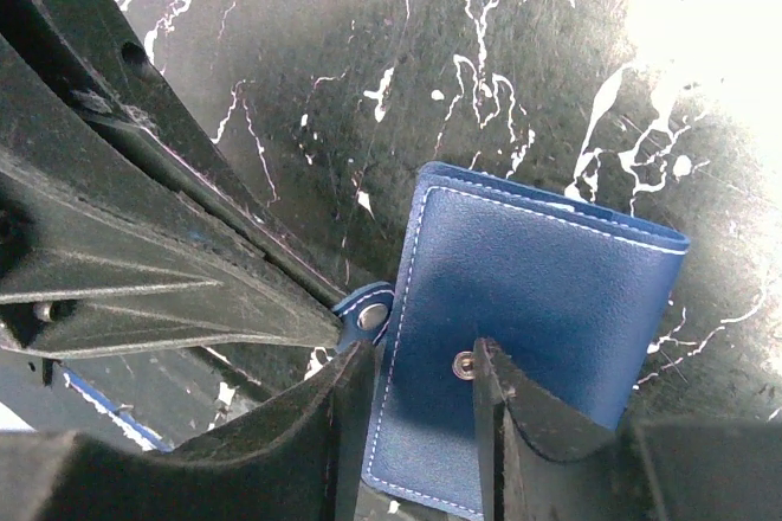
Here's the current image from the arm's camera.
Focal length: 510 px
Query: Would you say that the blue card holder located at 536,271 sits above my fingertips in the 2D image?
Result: Yes.
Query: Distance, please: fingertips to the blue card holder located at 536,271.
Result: I estimate 1.6 inches.
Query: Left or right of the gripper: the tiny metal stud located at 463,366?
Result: My answer: right.
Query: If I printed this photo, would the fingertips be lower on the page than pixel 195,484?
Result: No.
